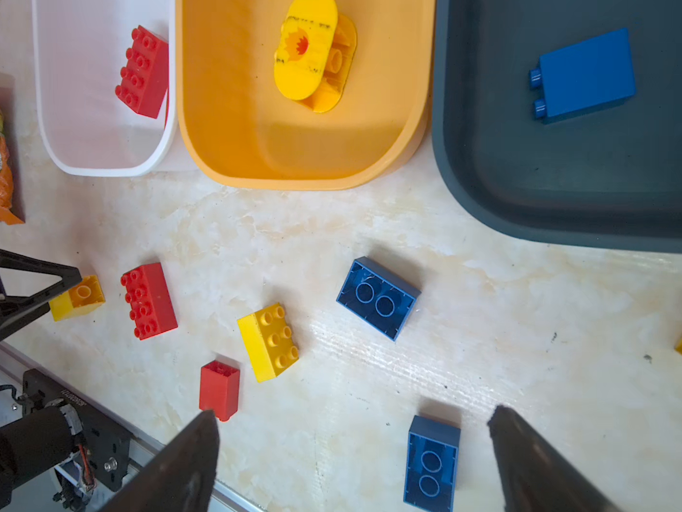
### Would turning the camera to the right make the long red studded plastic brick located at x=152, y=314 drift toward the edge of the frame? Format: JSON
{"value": "yes"}

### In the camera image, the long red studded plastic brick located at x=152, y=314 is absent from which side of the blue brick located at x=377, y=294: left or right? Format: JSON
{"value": "right"}

